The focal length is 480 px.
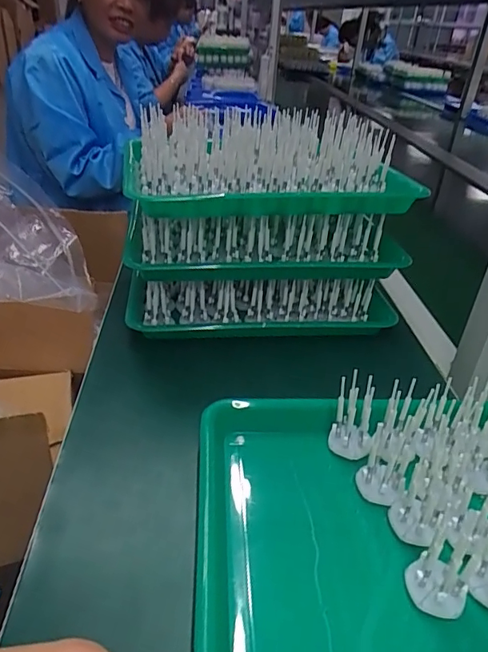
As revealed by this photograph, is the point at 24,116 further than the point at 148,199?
Yes

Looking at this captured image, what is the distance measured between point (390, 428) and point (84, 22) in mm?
1198

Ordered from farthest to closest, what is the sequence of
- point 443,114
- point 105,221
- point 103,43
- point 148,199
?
point 443,114, point 103,43, point 105,221, point 148,199

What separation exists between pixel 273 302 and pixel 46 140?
0.776 meters

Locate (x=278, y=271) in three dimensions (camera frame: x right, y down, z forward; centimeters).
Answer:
(3.9, -6.1, 53.7)

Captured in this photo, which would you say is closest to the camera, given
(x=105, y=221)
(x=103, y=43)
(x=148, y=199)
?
(x=148, y=199)

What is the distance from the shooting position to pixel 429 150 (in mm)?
1642

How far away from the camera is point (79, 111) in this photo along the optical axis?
1.117 metres

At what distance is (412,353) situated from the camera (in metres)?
0.576

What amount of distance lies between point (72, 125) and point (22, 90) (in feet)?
0.457

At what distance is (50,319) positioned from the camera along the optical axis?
0.839 m

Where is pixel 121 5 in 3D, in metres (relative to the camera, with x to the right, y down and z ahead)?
(-0.281, -0.733, 1.105)

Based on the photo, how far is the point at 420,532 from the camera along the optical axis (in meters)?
0.357

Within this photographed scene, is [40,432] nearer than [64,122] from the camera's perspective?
Yes

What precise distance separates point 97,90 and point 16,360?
0.706 metres

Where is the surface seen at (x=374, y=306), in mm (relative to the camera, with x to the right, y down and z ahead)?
(167, -25, 619)

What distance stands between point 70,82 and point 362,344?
0.953m

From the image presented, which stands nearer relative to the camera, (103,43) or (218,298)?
(218,298)

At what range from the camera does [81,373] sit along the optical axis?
2.765 ft

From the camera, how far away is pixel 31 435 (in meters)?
0.567

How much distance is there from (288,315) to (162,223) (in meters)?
0.187

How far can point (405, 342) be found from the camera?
0.586 metres

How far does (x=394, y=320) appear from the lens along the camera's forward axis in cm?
59.9
